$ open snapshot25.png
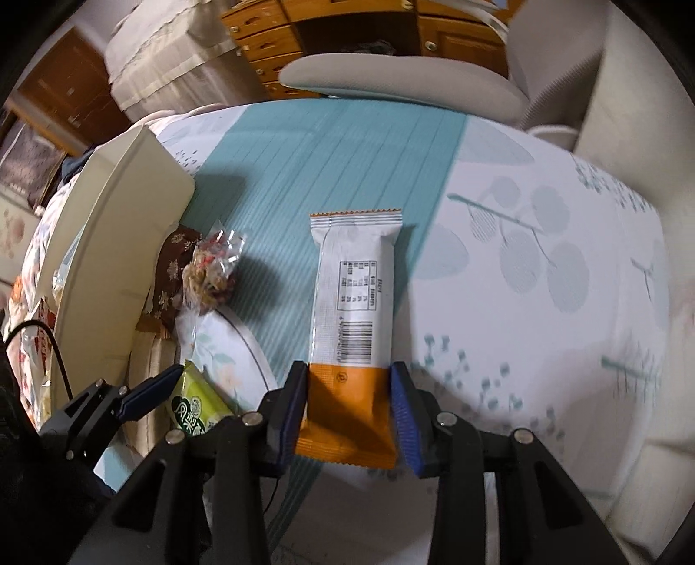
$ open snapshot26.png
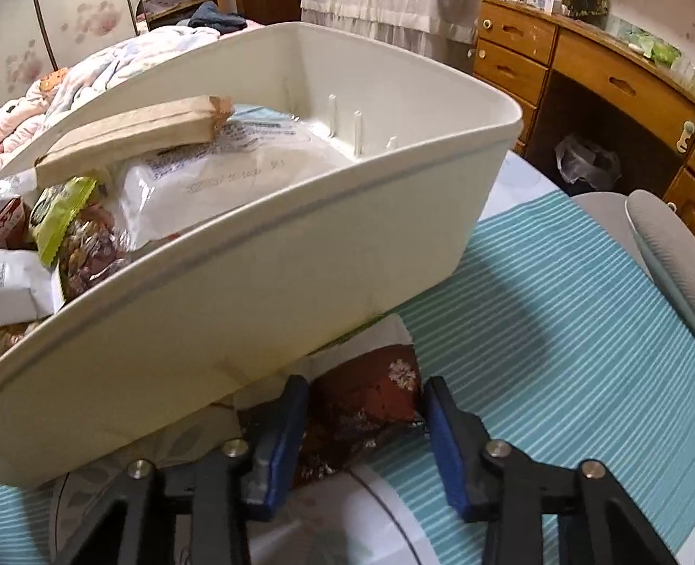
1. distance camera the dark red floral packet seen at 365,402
4.3 inches
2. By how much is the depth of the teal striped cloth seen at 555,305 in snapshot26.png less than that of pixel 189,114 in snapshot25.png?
11.4 inches
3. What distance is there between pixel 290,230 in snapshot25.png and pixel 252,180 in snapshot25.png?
2.6 inches
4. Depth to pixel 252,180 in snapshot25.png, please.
7.4 inches
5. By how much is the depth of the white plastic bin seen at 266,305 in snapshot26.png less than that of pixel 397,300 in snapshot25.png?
1.8 inches
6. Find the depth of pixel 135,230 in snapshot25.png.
6.1 inches
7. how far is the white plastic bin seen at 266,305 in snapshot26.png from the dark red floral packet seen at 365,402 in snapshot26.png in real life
1.9 inches
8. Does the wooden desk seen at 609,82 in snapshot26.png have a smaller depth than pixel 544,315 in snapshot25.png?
no
